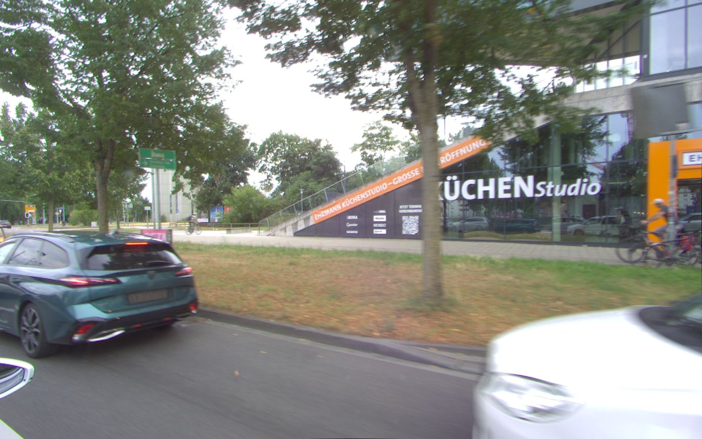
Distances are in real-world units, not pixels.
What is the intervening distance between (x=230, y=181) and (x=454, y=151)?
53412 mm

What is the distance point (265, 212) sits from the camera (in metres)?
56.6

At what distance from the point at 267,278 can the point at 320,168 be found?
4963cm

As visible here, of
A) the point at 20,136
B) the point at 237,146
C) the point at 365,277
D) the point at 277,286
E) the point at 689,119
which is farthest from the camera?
the point at 20,136

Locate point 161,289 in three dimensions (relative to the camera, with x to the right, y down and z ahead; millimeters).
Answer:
(-2441, 777, 4616)

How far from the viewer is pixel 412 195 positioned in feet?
65.5

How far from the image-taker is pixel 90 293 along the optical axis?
399cm

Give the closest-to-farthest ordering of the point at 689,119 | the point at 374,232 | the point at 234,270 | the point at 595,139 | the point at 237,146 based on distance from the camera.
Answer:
the point at 689,119
the point at 234,270
the point at 237,146
the point at 374,232
the point at 595,139

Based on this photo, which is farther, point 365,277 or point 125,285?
point 365,277

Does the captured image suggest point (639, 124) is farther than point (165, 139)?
No

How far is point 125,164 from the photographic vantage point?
11.2 m

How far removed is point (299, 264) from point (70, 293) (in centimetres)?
714

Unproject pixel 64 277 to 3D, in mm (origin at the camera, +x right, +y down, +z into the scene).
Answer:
(-3191, 551, 3986)

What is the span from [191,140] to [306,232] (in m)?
15.1

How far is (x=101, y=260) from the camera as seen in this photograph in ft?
13.7

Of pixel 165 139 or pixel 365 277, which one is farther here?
pixel 165 139

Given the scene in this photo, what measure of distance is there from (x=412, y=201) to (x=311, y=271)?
11.7m

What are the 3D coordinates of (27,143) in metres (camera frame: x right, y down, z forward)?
(-26.48, -6.49, 29.40)

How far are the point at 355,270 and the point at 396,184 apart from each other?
11.7 meters

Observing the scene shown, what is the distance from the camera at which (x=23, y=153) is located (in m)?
27.6

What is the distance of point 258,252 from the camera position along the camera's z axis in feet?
46.6

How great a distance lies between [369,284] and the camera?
25.4 feet

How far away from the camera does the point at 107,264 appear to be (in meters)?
4.23
